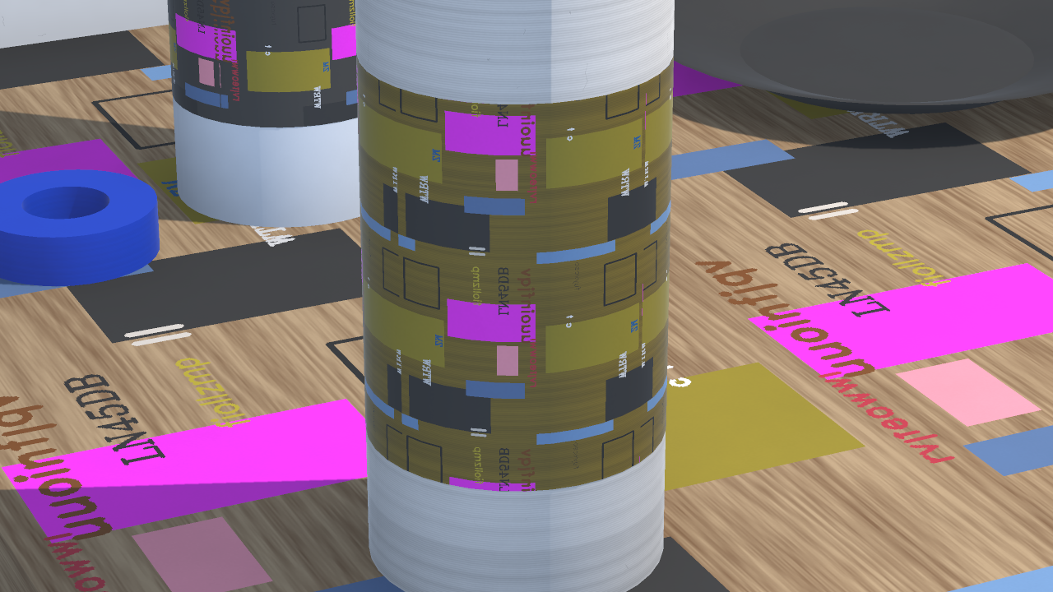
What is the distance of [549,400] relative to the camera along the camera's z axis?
2.651ft

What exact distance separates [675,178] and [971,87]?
0.160 meters

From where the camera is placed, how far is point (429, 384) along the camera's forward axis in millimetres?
813

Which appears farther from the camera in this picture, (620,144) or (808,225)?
(808,225)

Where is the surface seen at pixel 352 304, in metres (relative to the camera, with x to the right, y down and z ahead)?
(-0.062, 0.003, 1.035)

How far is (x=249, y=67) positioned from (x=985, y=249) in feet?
0.917

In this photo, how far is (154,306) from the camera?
3.391ft

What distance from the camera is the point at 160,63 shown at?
127.1 centimetres

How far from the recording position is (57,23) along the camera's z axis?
4.255 feet

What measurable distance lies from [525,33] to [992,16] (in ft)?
1.929

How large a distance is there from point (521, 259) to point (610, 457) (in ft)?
0.229

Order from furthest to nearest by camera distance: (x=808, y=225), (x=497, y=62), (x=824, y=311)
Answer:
(x=808, y=225) > (x=824, y=311) > (x=497, y=62)

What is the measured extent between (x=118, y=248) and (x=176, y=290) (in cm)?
2.7

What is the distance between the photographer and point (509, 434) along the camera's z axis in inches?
31.94

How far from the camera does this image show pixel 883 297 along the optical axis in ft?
3.414

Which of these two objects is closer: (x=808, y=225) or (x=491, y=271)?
(x=491, y=271)

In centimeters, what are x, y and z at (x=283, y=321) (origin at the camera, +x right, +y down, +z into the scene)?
(-8.5, 0.9, 102.2)

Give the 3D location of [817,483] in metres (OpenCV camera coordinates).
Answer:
(0.090, 0.058, 0.910)

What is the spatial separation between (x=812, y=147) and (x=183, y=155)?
254 millimetres

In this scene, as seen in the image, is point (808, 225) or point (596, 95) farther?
point (808, 225)

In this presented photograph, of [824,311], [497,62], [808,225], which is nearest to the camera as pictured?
[497,62]

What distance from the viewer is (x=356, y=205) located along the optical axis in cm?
110.7

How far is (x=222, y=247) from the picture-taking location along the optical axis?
3.551 ft
